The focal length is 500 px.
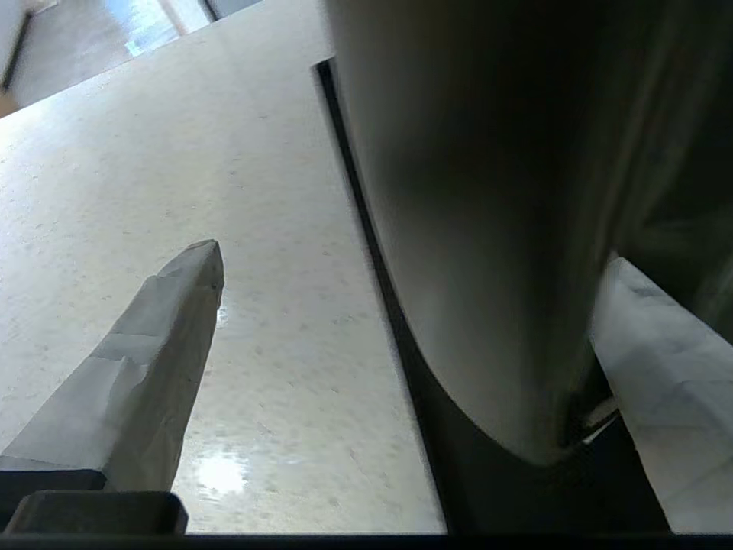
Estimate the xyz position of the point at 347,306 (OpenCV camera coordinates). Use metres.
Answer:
(-0.013, 0.020, 0.305)

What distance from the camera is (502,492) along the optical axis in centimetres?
23.3

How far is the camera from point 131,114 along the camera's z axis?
49.2cm

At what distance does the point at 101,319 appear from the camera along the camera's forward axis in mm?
355

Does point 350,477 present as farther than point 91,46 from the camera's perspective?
No

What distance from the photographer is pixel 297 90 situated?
428mm

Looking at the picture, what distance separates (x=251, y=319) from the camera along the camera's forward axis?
0.318 metres

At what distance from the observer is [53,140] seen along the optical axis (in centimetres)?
51.1

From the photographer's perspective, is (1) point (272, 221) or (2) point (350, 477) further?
(1) point (272, 221)

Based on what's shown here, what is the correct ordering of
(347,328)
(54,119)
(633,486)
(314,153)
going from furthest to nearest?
(54,119) → (314,153) → (347,328) → (633,486)

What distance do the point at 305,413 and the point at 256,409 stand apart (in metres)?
0.031

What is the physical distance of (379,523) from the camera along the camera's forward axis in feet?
0.780

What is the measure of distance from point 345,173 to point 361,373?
0.154 m

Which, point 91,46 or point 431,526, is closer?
point 431,526

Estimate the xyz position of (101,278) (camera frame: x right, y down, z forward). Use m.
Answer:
(-0.209, 0.003, 0.379)

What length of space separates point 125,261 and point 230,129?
145mm

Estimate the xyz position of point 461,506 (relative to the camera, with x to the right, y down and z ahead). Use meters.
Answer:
(0.045, 0.110, 0.234)

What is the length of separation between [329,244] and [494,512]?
188mm

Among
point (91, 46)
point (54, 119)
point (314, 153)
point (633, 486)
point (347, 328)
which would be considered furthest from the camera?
point (91, 46)

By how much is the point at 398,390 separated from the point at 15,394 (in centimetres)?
27.8

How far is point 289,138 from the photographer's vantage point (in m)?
0.401

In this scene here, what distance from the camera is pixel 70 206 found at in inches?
17.35

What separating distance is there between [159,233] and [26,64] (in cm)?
275.4
